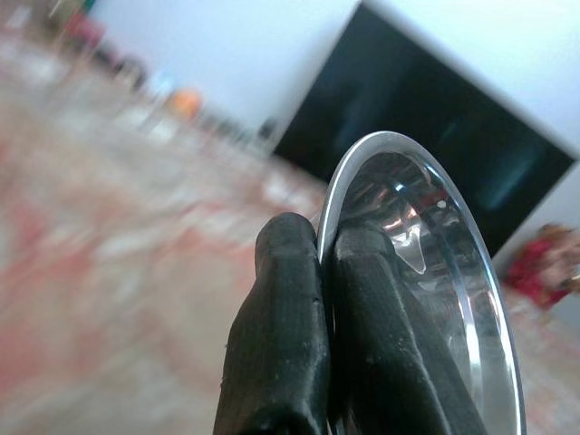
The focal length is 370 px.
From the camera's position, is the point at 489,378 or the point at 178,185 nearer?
the point at 489,378

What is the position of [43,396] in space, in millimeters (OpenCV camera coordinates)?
(-138, 100, 203)

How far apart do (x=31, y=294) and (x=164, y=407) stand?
0.393 ft

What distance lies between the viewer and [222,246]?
475 millimetres

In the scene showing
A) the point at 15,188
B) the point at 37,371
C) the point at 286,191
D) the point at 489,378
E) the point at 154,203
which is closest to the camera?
the point at 489,378

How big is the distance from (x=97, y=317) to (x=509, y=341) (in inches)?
10.42

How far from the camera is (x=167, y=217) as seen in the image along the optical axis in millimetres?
455

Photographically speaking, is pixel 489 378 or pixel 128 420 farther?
pixel 128 420

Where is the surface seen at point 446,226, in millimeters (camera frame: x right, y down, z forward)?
(80, 5, 189)

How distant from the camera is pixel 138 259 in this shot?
35.3cm

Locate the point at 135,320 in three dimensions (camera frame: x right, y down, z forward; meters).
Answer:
(-0.122, 0.081, 0.286)

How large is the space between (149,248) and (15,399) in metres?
0.196

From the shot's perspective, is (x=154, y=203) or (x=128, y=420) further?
(x=154, y=203)

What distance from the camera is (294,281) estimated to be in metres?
0.067

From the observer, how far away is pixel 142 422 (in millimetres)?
222

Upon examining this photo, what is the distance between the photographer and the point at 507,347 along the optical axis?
181 millimetres

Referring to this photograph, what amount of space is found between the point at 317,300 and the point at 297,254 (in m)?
0.015

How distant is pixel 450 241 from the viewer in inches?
7.54

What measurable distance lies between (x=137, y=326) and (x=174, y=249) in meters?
0.134

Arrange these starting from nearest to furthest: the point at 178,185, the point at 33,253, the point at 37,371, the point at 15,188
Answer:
the point at 37,371 < the point at 33,253 < the point at 15,188 < the point at 178,185

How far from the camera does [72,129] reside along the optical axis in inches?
20.26

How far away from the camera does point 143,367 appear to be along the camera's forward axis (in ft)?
0.834

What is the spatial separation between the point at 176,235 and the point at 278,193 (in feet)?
1.459
